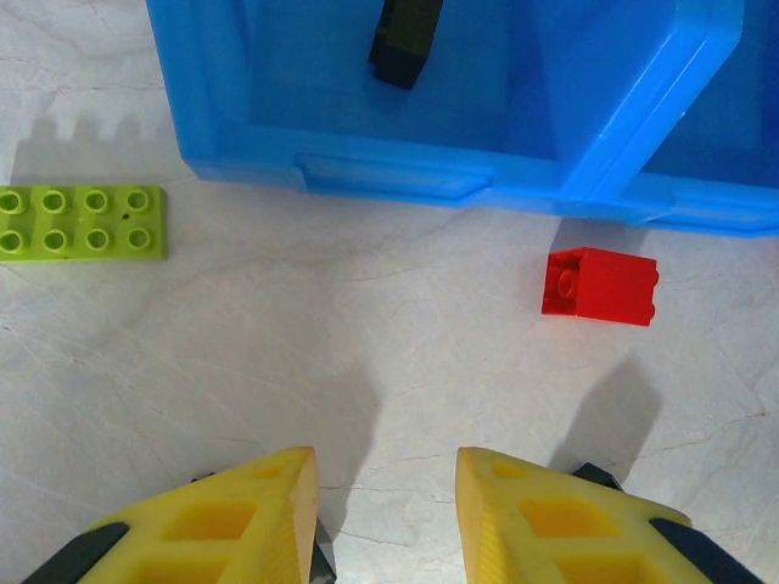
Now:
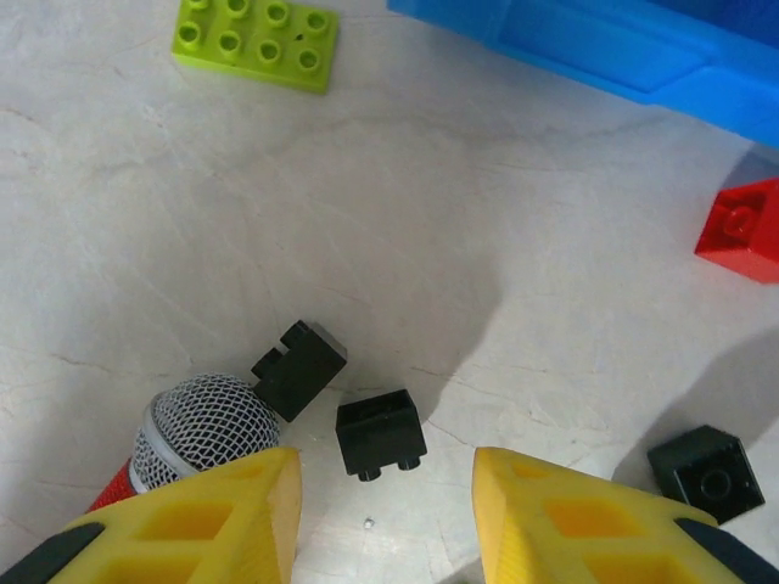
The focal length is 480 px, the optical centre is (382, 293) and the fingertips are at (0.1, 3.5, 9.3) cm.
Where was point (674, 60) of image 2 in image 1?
[465, 180]
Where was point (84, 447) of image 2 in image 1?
out of view
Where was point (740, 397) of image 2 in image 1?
[612, 426]
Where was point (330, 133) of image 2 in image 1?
[181, 292]
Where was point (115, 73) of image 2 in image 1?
out of view
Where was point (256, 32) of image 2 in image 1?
[80, 222]
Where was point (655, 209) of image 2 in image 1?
[499, 284]
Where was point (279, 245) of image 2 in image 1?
[157, 410]
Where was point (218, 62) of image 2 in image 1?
[49, 259]
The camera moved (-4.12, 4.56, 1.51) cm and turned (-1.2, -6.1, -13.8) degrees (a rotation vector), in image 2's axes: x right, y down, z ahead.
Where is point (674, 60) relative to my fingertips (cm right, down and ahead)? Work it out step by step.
Match in image 1: (465, 180)
Lens distortion: small
With the camera's turn undone = (465, 180) rotated by (1.2, 6.1, 13.8) degrees = (546, 196)
Parallax in y = 196 - 60 = 136 px
Pixels from centre = 196 - 293 = -97 px
Depth = (focal length * move down - pixels from centre * move ahead) / parallax = (480 * 4.56 - (-97) * 1.51) / 136 = (2188.8 - (-146.47)) / 136 = 2335.27 / 136 = 17.2 cm
Right of the camera ~ 10.6 cm
Down from the camera ~ -8.5 cm
From the fingertips = (right, down, depth) - fingertips = (10.6, -8.5, 17.2) - (0.1, 3.5, 9.3) = (10.5, -12.0, 7.9) cm
Is that point where the fingertips would close? no
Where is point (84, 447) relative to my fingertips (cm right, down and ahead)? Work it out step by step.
Match in image 1: out of view, so can't triangulate
Depth ~ 20.2 cm
Right of the camera ~ -12.7 cm
Down from the camera ~ 6.6 cm
From the fingertips = (right, down, depth) - fingertips = (-12.7, 6.6, 20.2) - (0.1, 3.5, 9.3) = (-12.8, 3.1, 10.9) cm
Is that point where the fingertips would close? no
